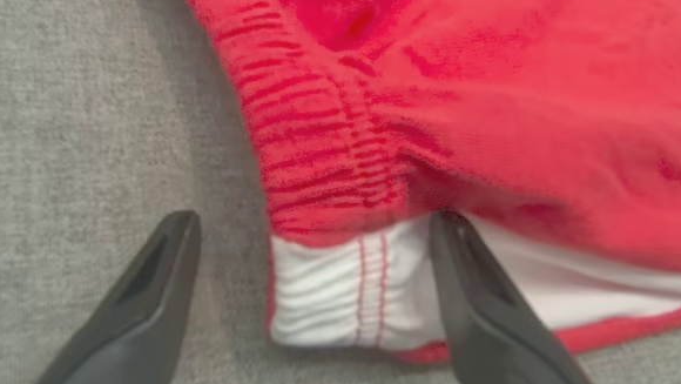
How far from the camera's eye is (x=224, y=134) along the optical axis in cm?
12.0

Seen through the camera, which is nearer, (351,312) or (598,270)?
(351,312)

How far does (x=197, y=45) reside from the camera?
13.1cm

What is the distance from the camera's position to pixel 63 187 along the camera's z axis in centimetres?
10.2

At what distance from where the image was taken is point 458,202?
0.102m

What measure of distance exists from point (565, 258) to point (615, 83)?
0.222ft

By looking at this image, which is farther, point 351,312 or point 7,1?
point 7,1

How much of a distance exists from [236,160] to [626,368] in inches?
3.74

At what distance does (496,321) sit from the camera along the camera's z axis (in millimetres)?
79

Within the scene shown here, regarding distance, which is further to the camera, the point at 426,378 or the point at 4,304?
the point at 426,378

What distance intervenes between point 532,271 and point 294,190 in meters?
0.056

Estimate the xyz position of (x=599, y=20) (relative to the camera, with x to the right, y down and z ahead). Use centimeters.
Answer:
(8.0, -5.3, 18.0)

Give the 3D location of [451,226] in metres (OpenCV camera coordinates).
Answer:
(0.019, 0.005, 0.097)

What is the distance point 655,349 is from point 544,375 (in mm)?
76

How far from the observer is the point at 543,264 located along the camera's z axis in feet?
0.388

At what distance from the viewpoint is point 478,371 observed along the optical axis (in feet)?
0.269

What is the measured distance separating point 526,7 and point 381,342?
0.109 meters

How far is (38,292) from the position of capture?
3.61 inches

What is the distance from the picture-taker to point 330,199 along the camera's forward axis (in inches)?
3.52

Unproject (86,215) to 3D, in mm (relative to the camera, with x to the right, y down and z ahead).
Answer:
(-46, 4, 101)
